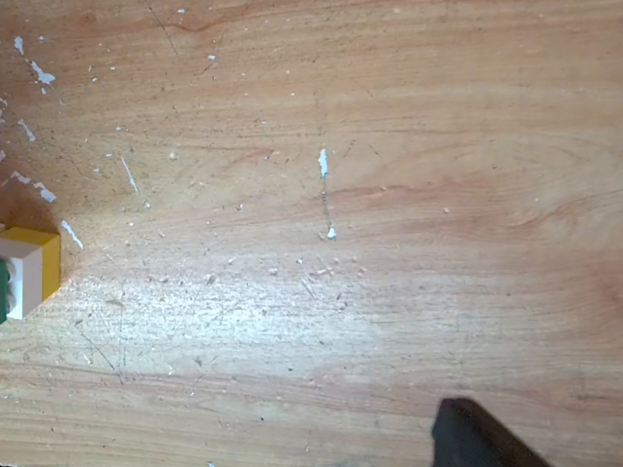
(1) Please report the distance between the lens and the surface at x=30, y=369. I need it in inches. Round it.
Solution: It's 12 in away.
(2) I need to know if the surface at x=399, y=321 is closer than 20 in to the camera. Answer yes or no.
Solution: yes
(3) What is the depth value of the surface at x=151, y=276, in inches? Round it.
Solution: Roughly 11 in from the viewpoint.
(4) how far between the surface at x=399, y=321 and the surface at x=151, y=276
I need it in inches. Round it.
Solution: Around 5 in.
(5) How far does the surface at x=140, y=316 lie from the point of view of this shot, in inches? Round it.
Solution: 12 in from the camera.
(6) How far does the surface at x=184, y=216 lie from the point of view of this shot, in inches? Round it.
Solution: It's about 11 in away.
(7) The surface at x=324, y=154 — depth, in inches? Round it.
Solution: It's roughly 10 in from the lens.
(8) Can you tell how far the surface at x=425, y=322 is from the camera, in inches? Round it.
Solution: 11 in, roughly.
